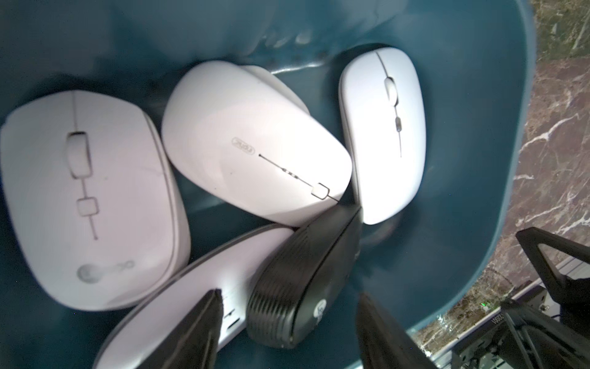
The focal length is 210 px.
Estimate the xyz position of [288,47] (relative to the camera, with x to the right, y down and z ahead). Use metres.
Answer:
(0.000, -0.064, 0.103)

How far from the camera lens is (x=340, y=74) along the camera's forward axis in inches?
4.85

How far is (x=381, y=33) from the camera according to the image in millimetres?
112

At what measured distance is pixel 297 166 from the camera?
0.344 ft

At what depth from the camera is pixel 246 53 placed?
9.8 cm

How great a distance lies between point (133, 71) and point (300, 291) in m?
0.114

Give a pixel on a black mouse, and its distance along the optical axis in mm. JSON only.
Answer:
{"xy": [303, 287], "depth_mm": 95}

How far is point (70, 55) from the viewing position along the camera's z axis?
0.219 ft

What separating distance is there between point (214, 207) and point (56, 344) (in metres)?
0.089

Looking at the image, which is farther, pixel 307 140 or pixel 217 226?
pixel 217 226

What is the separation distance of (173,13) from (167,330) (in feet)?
0.382

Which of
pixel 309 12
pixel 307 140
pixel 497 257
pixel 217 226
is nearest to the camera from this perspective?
pixel 309 12

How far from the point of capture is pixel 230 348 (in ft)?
0.406

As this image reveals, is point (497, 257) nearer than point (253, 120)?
No

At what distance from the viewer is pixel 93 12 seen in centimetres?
5.4

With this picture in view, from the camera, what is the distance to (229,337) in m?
0.114

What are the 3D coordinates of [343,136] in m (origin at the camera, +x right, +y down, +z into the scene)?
(0.038, -0.030, 0.143)

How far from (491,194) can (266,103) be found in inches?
5.29
